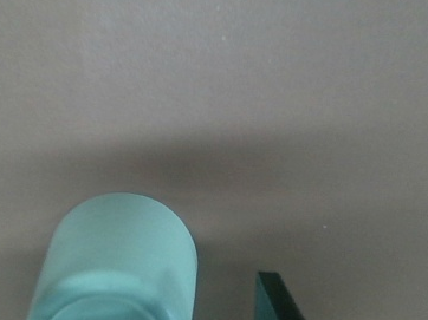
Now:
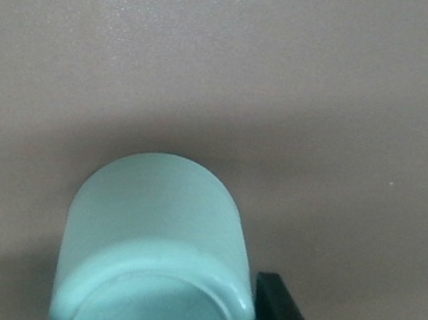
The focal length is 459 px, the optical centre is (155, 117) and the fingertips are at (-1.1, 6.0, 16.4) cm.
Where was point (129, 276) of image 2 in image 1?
[87, 299]
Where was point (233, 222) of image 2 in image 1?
[186, 252]
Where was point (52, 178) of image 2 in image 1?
[43, 204]
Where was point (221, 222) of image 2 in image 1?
[167, 256]
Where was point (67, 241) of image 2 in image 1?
[48, 262]
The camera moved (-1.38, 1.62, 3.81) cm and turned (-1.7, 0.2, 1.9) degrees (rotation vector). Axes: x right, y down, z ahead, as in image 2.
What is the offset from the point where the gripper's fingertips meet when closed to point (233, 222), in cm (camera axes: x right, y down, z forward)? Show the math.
In image 1: (186, 252)
Lens distortion: small
Without the rotation = (186, 252) rotated by (1.7, -0.2, -1.9) degrees = (188, 236)
Parallax in x = 188 - 233 = -45 px
Pixels from centre = 188 - 155 = 33 px
Depth = (focal length · move right - pixels from centre · move ahead) / parallax = (459 · (-1.38) - 33 · 3.81) / (-45) = (-633.42 - 125.73) / (-45) = -759.15 / (-45) = 16.9 cm
Right of the camera = (x - centre x) · depth / focal length = (233 - 155) · 16.9 / 459 = 2.9 cm
Down from the camera = (y - centre y) · depth / focal length = (222 - 117) · 16.9 / 459 = 3.9 cm
From the fingertips = (right, down, depth) - fingertips = (2.9, 3.9, 16.9) - (-1.1, 6.0, 16.4) = (4.0, -2.1, 0.5) cm
Would closing now pinch that exact spot? no
